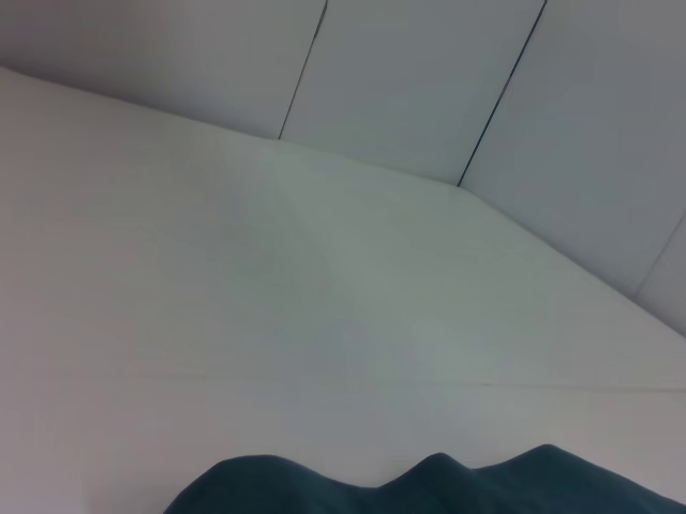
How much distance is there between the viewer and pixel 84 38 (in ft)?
2.607

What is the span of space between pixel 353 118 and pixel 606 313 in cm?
46.9

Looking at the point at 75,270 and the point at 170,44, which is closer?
the point at 75,270

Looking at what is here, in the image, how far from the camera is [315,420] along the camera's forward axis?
36.9cm

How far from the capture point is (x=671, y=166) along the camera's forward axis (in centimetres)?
89.8

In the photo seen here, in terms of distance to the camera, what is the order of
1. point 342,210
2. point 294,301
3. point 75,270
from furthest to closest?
point 342,210
point 294,301
point 75,270

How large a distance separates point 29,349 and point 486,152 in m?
0.961

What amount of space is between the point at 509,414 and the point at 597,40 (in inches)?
29.76

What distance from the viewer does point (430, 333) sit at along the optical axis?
0.543 metres

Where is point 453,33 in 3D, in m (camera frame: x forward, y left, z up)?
(1.031, -0.185, 0.358)

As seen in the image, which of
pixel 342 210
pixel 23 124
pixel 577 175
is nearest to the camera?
pixel 23 124

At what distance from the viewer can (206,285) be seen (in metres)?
0.469

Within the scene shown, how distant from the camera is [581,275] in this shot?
941mm

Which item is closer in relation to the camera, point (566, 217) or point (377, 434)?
point (377, 434)

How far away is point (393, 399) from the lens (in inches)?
16.62

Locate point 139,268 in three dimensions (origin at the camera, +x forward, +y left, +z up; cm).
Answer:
(45.5, 13.6, -0.5)

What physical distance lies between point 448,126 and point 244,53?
1.299 feet

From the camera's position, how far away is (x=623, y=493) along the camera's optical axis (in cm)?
41.8

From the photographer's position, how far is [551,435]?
461 mm

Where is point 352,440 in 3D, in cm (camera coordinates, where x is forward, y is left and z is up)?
(36.6, -0.9, -10.0)

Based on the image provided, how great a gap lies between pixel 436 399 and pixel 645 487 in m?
0.151

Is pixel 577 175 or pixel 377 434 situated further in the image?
pixel 577 175

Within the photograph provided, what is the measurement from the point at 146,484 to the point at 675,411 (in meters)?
0.504
